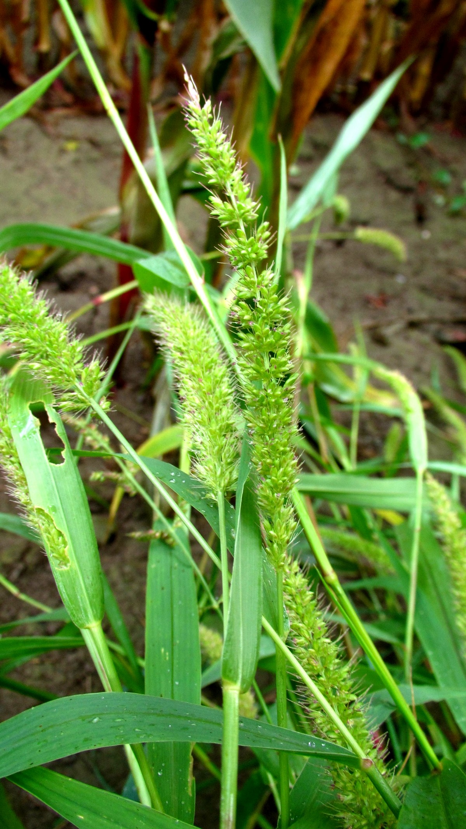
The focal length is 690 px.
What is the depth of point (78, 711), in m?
0.173
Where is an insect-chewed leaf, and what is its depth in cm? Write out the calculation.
Position in the image: (58, 506)
Edges: (18, 371), (93, 623)
Apparent size = √((93 - 18)² + (623 - 371)²) = 263 px
Real size ≈ 7.4 cm
Depth = focal length · real size / apparent size = 690 · 7.4 / 263 = 19.4 cm
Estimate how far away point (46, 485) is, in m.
0.196
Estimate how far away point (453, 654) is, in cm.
28.8
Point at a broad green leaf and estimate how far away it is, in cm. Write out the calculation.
Position in the image: (173, 666)
Edges: (178, 817), (180, 529)
Apparent size = √((180 - 178)² + (817 - 529)²) = 288 px
Real size ≈ 9.0 cm
Depth = focal length · real size / apparent size = 690 · 9.0 / 288 = 21.6 cm
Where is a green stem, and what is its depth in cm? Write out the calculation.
Position in the image: (359, 628)
Edges: (292, 494), (436, 768)
Apparent size = √((436 - 292)² + (768 - 494)²) = 310 px
Real size ≈ 9.1 cm
Depth = focal length · real size / apparent size = 690 · 9.1 / 310 = 20.3 cm
